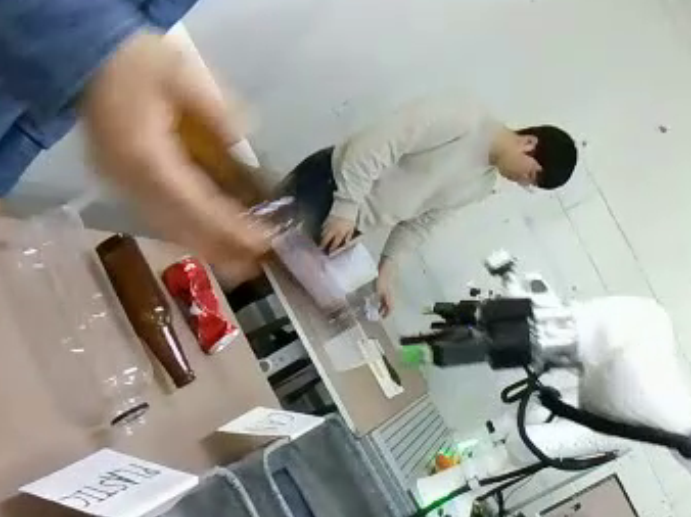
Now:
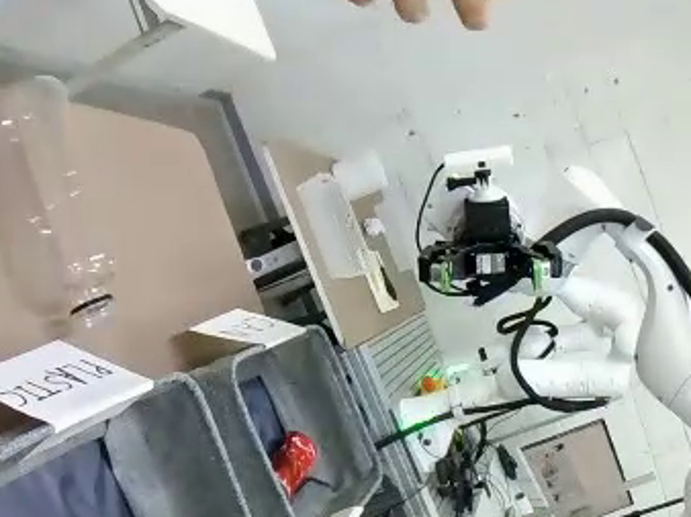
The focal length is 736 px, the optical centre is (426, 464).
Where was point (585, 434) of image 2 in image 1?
[600, 490]
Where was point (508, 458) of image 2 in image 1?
out of view
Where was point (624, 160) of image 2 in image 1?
[601, 219]
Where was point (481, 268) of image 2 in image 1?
[477, 344]
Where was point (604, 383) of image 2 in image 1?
[610, 438]
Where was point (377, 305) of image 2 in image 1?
[383, 392]
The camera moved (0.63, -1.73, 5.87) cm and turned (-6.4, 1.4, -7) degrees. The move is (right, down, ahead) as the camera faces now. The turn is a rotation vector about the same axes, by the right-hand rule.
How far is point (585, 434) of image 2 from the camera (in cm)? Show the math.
Same point in image 1: (600, 490)
Lens distortion: small
With the camera's turn undone = (600, 490) rotated by (6.4, -1.4, 7) degrees = (582, 428)
Disparity in y = 428 − 434 = -6 px, too small to triangulate
Depth ≈ 267.9 cm
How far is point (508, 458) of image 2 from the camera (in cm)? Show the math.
Same point in image 1: out of view, so can't triangulate
Depth ≈ 276.7 cm
